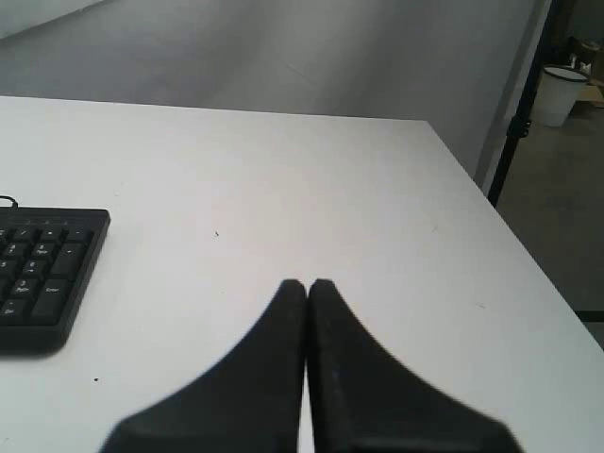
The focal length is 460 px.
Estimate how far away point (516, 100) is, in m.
0.85
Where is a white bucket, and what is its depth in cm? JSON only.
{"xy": [565, 89], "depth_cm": 253.5}
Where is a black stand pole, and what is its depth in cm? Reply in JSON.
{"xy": [520, 103], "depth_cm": 78.9}
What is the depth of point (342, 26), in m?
0.79
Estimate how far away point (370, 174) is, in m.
0.53
